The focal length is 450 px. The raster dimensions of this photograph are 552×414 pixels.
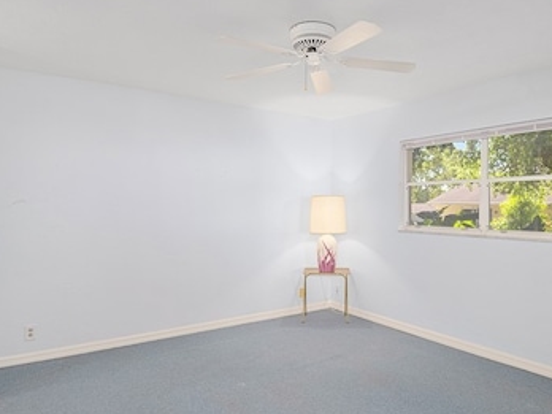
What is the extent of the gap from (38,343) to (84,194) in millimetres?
1300

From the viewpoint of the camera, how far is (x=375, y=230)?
495 centimetres

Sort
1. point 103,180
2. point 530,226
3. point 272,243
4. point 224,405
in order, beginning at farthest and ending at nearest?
point 272,243, point 103,180, point 530,226, point 224,405

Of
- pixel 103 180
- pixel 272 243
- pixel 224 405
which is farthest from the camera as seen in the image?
pixel 272 243

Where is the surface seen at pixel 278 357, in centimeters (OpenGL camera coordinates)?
(4, -130, -384)

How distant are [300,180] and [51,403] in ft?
10.8

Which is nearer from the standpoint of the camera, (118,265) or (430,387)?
(430,387)

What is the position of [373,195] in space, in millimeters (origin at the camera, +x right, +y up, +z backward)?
(1127, 124, -4988)

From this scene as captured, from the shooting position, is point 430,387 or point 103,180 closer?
point 430,387

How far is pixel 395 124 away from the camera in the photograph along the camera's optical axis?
4.68 meters

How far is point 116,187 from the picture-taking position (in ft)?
14.1

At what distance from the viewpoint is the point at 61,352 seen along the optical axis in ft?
13.2

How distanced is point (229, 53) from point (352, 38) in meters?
1.15

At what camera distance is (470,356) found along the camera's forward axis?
3.74 meters

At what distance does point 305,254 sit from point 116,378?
8.39 ft

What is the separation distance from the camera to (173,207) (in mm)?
4578

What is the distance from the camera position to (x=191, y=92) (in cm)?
443

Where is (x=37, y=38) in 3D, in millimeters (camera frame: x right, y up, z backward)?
(-1538, 1098, -3125)

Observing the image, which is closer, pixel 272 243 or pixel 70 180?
pixel 70 180

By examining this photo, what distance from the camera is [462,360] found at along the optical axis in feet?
11.9

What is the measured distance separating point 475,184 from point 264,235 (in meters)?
2.32

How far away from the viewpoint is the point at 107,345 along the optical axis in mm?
4206

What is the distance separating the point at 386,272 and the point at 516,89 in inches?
88.7
